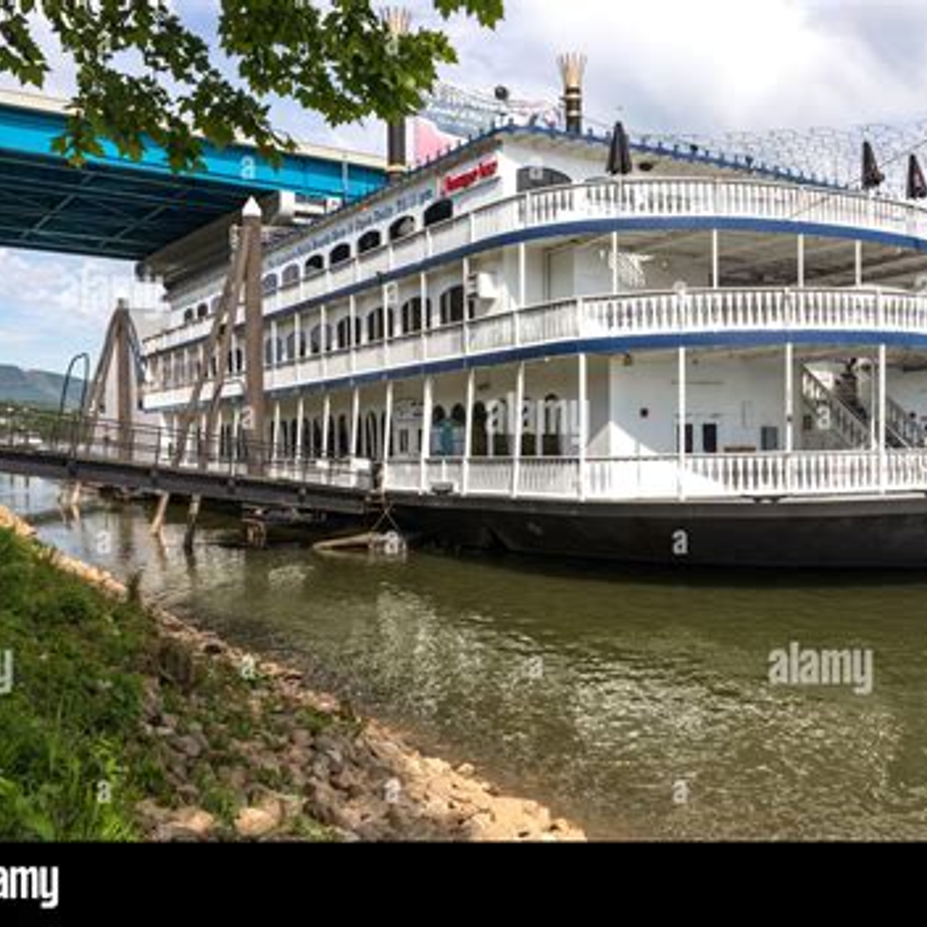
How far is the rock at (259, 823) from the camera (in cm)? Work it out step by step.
Edges: (234, 823), (279, 823)
Physical span ≈ 27.1 cm
Apparent span = 279 − 234 = 45 px
Focal length ≈ 910 px
Distance from the camera = focal length × physical span ÷ apparent span = 910 × 27.1 ÷ 45 = 548.0 cm
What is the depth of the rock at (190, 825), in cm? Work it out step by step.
Edges: (165, 825), (215, 825)
Physical span ≈ 28.2 cm
Apparent span = 215 − 165 = 50 px
Distance from the camera = focal length × physical span ÷ apparent span = 910 × 28.2 ÷ 50 = 513.2 cm
